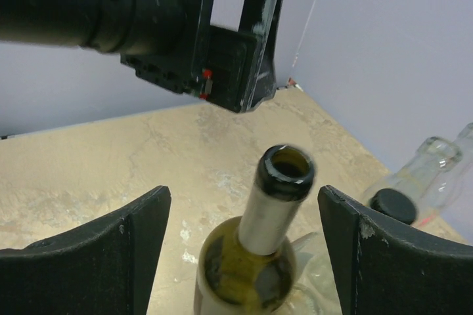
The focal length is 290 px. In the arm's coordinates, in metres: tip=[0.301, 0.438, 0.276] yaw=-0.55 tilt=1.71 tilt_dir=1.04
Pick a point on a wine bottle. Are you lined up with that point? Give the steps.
Wine bottle: at (246, 267)
Where the gripper would land if lowered vertically: (230, 243)
Offset right in the image ≈ 0.011 m
Offset up in the image ≈ -0.013 m
Image right, in the arm's axes = (cos(yaw), sin(yaw)) = (cos(-0.55), sin(-0.55)) = (0.853, -0.523)
Image up, in the arm's axes = (-sin(yaw), cos(yaw)) = (0.523, 0.853)
Move = offset right × image right + offset up × image up = 0.011 × (0.853, -0.523) + (-0.013) × (0.523, 0.853) = (0.003, -0.017) m
Goal = tip + move = (0.301, 0.438) + (0.003, -0.017) = (0.304, 0.421) m
Distance to move = √(0.003² + (-0.017)²) = 0.017 m
Lined up (within 0.02 m)? 0.017 < 0.02, so yes
